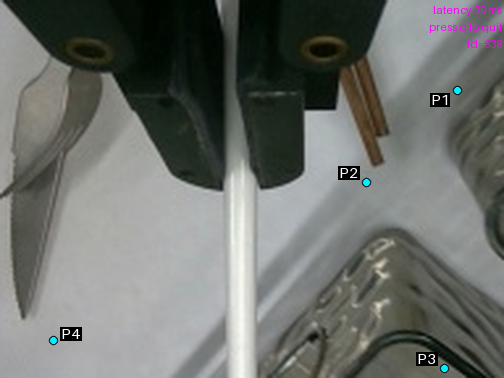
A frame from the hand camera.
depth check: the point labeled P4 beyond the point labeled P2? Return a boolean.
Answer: True
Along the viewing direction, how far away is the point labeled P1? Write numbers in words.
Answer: Seven inches
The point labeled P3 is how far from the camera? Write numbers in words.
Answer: Nine inches
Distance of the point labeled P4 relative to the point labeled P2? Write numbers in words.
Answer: Six inches
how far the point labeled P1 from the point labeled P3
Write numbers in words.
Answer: Four inches
